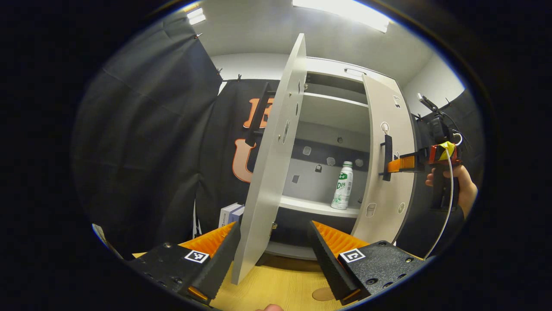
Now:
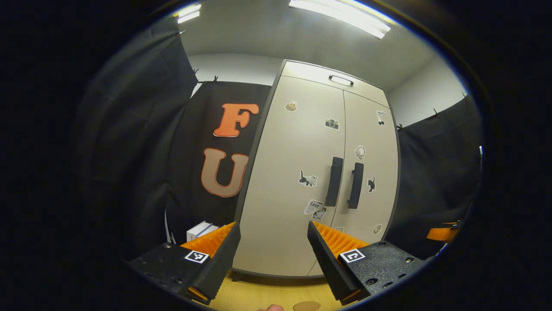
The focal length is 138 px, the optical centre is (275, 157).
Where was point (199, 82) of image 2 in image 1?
[224, 80]
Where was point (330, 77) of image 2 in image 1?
[345, 69]
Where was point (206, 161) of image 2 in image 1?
[237, 151]
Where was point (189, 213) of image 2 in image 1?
[219, 200]
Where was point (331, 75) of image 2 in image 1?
[346, 68]
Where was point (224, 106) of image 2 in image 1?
[251, 101]
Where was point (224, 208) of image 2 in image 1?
hidden
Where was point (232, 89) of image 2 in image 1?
[257, 85]
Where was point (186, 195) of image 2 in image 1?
[217, 184]
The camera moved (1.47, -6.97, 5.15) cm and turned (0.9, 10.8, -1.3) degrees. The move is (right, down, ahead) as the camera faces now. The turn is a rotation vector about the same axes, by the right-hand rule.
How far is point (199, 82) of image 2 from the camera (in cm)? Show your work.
Match in image 1: (224, 80)
Lens distortion: too large to triangulate
Estimated depth: about 89.4 cm
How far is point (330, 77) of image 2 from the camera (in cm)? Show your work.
Match in image 1: (345, 69)
Lens distortion: too large to triangulate
Estimated depth: about 43.5 cm
